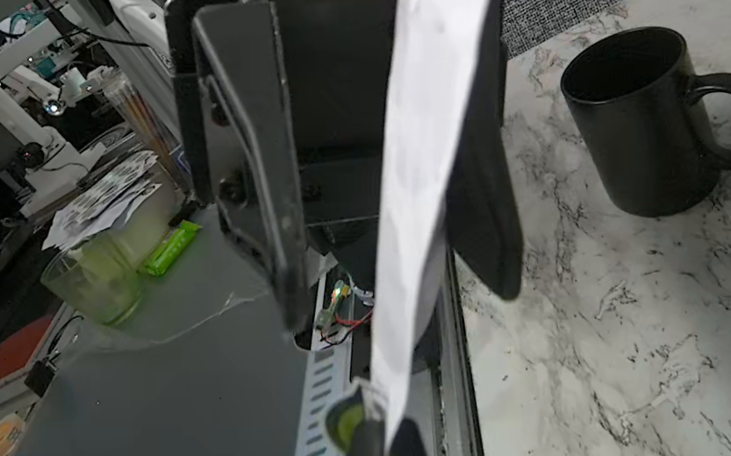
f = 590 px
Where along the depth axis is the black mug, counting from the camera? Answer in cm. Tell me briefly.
37.4 centimeters from the camera.
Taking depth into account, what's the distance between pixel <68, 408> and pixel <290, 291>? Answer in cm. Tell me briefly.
Estimated: 70.1 centimeters.
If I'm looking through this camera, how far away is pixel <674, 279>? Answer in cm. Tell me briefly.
38.4 centimeters or so.
